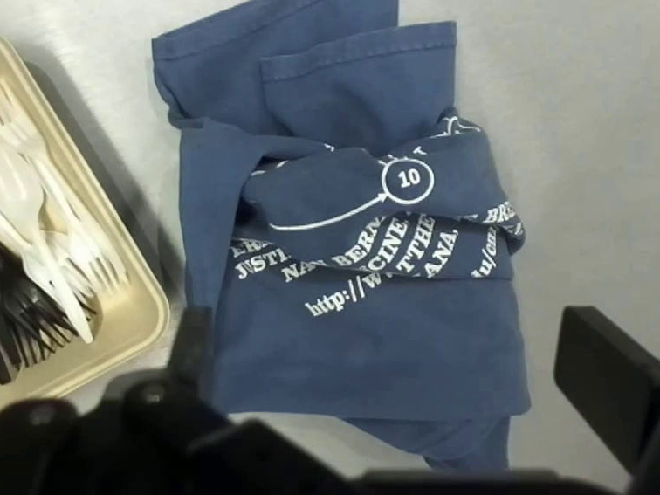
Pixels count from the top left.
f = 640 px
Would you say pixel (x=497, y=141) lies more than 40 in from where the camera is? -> no
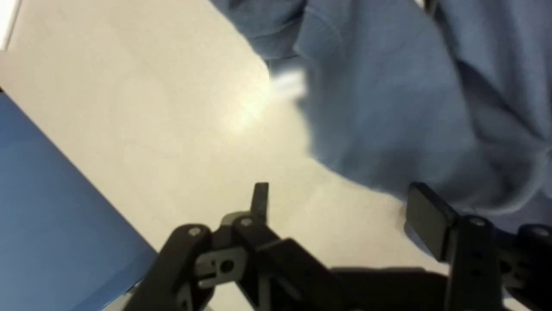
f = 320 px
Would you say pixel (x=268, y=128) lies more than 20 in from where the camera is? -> no
